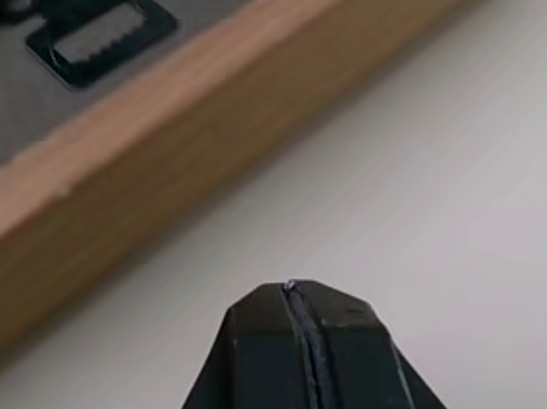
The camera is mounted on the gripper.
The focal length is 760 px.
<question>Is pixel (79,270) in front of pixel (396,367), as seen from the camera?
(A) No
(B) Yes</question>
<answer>A</answer>
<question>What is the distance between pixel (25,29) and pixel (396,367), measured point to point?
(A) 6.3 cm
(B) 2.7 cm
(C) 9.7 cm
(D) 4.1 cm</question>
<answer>C</answer>
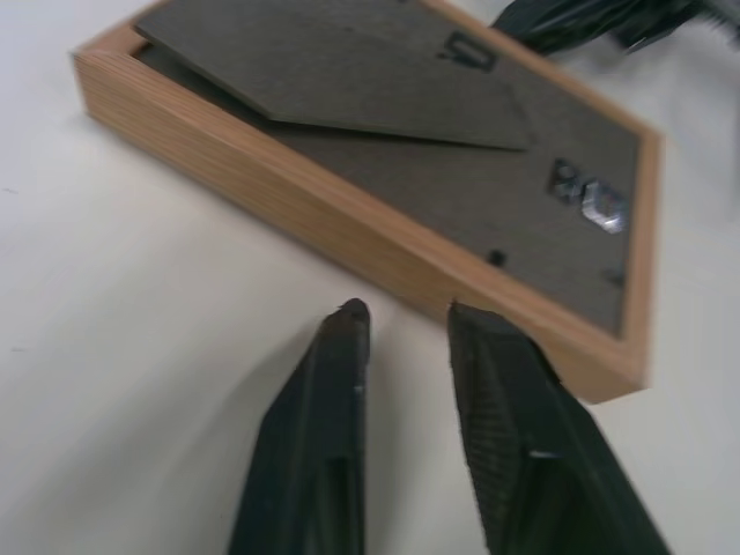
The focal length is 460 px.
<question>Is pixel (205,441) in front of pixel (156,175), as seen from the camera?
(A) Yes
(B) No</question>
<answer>A</answer>
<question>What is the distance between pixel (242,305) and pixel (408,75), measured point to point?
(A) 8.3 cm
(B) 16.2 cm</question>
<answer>A</answer>
